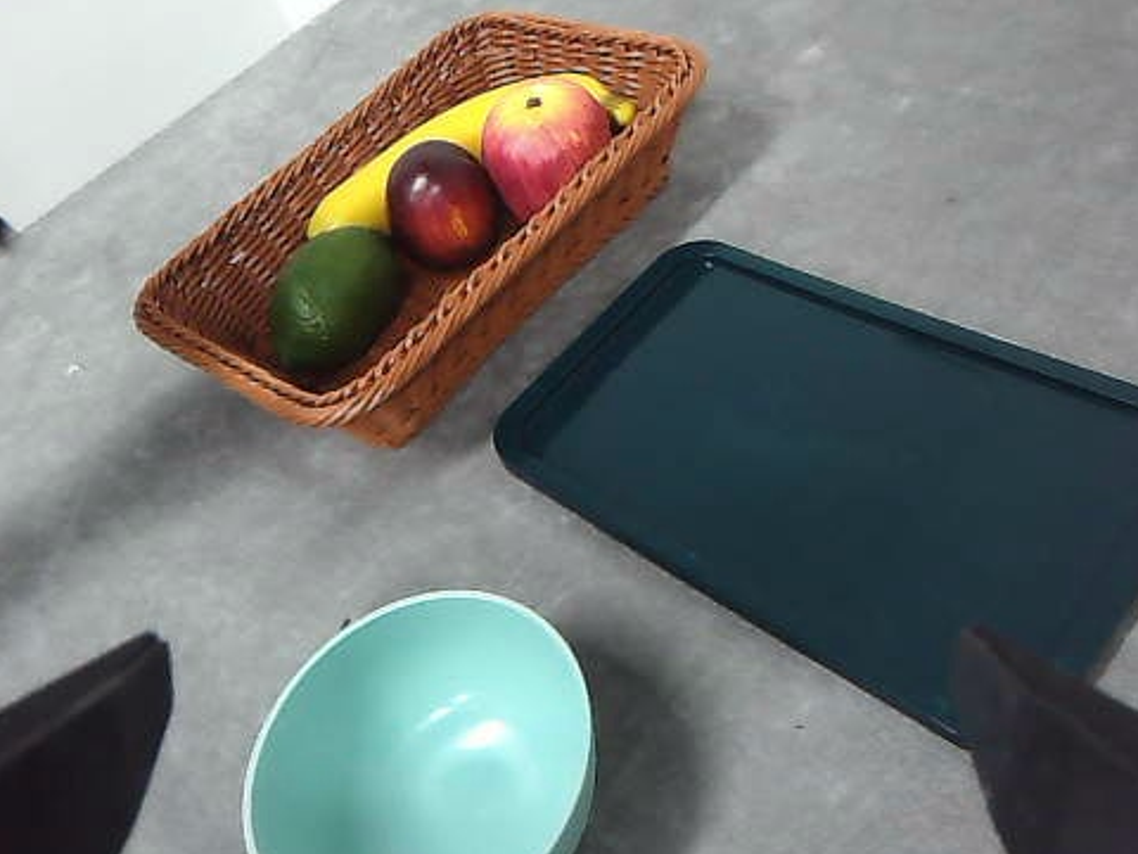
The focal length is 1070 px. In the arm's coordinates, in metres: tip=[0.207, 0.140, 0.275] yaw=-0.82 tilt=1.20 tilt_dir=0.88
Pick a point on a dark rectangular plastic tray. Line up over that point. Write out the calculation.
Dark rectangular plastic tray: at (861, 473)
Where the gripper would land: below the image
Gap right in the image ≈ 0.051 m
Gap up in the image ≈ 0.227 m
Image right, in the arm's axes = (cos(yaw), sin(yaw)) = (cos(-0.82), sin(-0.82)) = (0.682, -0.731)
Image up, in the arm's axes = (-sin(yaw), cos(yaw)) = (0.731, 0.682)
Move = gap right × image right + gap up × image up = 0.051 × (0.682, -0.731) + 0.227 × (0.731, 0.682) = (0.201, 0.118) m
Target = tip + move = (0.207, 0.140) + (0.201, 0.118) = (0.408, 0.258) m
Length of the move = √(0.201² + 0.118²) = 0.233 m
Lined up already (within 0.02 m)? 0.233 ≥ 0.02, so no
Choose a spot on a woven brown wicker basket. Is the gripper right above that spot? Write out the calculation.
Woven brown wicker basket: at (567, 224)
Where the gripper would land: below the image
Gap right in the image ≈ -0.055 m
Gap up in the image ≈ 0.362 m
Image right, in the arm's axes = (cos(yaw), sin(yaw)) = (cos(-0.82), sin(-0.82)) = (0.682, -0.731)
Image up, in the arm's axes = (-sin(yaw), cos(yaw)) = (0.731, 0.682)
Move = gap right × image right + gap up × image up = -0.055 × (0.682, -0.731) + 0.362 × (0.731, 0.682) = (0.227, 0.287) m
Target = tip + move = (0.207, 0.140) + (0.227, 0.287) = (0.434, 0.427) m
Length of the move = √(0.227² + 0.287²) = 0.366 m
Lined up (within 0.02 m)? 0.366 ≥ 0.02, so no
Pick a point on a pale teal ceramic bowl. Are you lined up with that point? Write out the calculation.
Pale teal ceramic bowl: at (423, 772)
Where the gripper would land: below the image
Gap right in the image ≈ -0.130 m
Gap up in the image ≈ 0.125 m
Image right, in the arm's axes = (cos(yaw), sin(yaw)) = (cos(-0.82), sin(-0.82)) = (0.682, -0.731)
Image up, in the arm's axes = (-sin(yaw), cos(yaw)) = (0.731, 0.682)
Move = gap right × image right + gap up × image up = -0.130 × (0.682, -0.731) + 0.125 × (0.731, 0.682) = (0.003, 0.180) m
Target = tip + move = (0.207, 0.140) + (0.003, 0.180) = (0.210, 0.320) m
Length of the move = √(0.003² + 0.180²) = 0.180 m
Lined up (within 0.02 m)? 0.180 ≥ 0.02, so no
